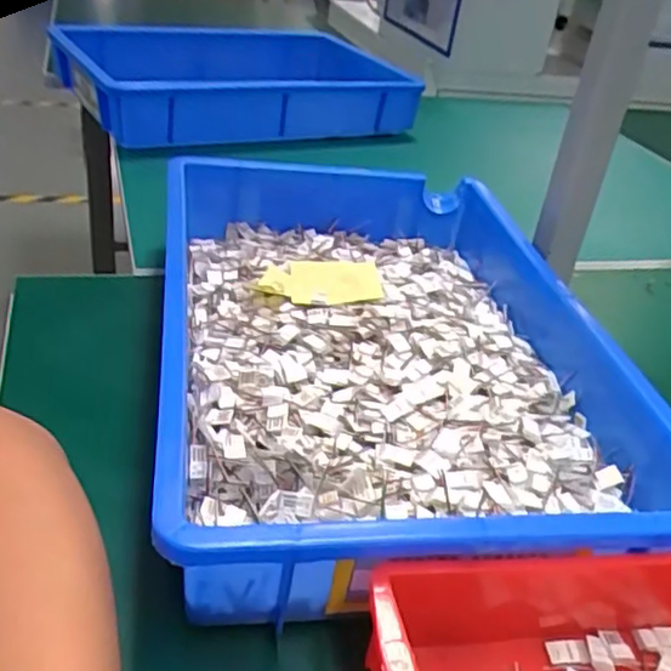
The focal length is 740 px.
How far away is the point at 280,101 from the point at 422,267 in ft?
1.188

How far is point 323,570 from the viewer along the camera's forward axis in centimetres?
33.6

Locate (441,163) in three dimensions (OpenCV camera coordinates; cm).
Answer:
(14.7, -24.0, 103.0)

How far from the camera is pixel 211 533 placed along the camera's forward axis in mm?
307

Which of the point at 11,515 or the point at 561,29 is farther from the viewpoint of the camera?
the point at 561,29

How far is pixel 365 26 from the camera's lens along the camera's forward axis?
1385 mm

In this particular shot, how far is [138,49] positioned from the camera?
101.4 cm

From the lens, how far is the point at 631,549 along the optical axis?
1.150 ft

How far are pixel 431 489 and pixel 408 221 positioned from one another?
1.136 feet

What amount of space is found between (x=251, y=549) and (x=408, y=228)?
447 mm

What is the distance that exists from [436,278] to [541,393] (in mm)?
166

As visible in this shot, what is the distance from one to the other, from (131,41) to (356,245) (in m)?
0.568

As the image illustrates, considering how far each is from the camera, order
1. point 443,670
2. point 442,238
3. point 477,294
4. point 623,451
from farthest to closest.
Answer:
point 442,238 → point 477,294 → point 623,451 → point 443,670

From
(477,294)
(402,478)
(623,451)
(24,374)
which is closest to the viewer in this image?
(402,478)

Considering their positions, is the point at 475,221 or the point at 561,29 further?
the point at 561,29

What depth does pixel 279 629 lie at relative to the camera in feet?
1.169

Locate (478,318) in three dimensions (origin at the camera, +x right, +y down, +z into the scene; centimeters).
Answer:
(11.1, -1.3, 57.0)

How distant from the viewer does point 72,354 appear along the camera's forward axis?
51.2 cm

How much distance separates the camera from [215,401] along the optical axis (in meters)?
0.423

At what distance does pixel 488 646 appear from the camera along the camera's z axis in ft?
1.190

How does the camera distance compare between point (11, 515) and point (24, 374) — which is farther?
point (24, 374)

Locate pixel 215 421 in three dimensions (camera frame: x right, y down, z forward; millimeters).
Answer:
(-68, 49, 414)

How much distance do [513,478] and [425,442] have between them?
5.5cm
